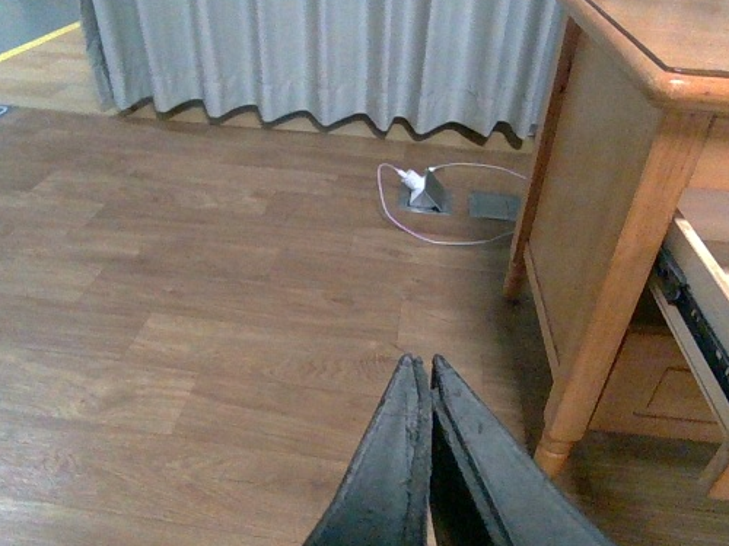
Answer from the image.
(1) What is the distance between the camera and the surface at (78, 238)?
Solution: Roughly 1.115 meters from the viewpoint.
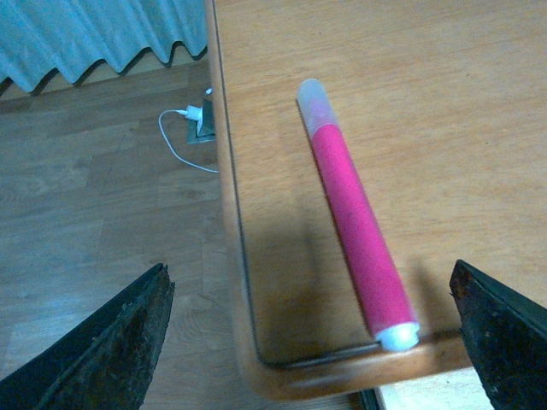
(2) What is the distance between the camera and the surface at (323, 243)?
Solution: Roughly 0.143 meters from the viewpoint.
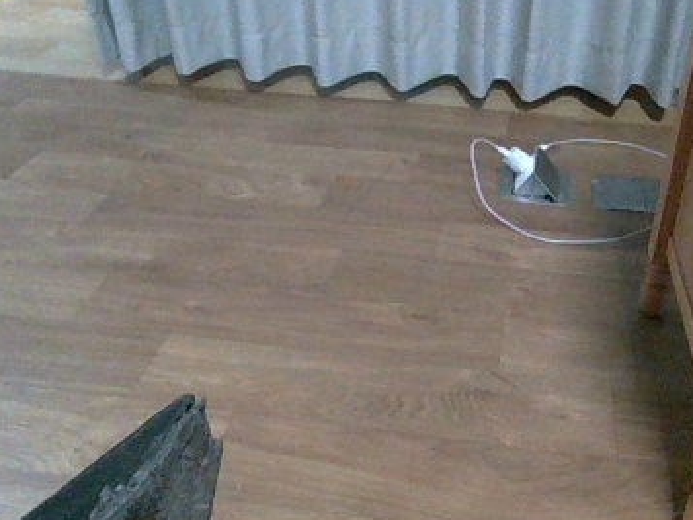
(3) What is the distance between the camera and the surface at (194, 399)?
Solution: Roughly 0.099 meters from the viewpoint.
